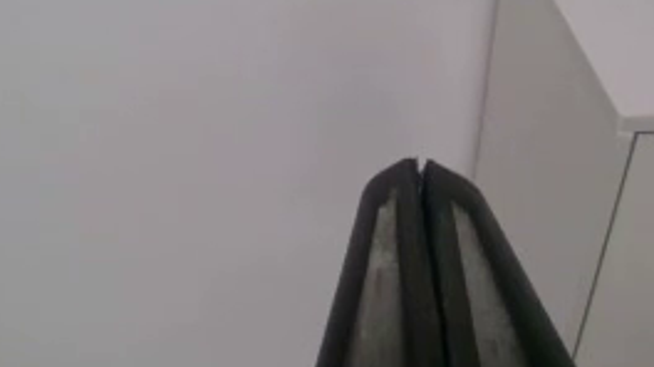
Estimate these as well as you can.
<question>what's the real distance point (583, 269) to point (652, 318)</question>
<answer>6.5 centimetres.</answer>
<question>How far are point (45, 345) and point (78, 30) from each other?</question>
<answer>44.5 centimetres.</answer>
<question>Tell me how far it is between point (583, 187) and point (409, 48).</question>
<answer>29.8 centimetres.</answer>
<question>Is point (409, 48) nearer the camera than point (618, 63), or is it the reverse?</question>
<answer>Point (618, 63).</answer>
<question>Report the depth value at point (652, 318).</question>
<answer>54.1 centimetres.</answer>
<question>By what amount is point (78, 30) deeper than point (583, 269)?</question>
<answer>22.2 centimetres.</answer>
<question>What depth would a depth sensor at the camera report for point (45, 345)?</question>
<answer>101.0 centimetres.</answer>
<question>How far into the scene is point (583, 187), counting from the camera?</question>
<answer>51.7 centimetres.</answer>
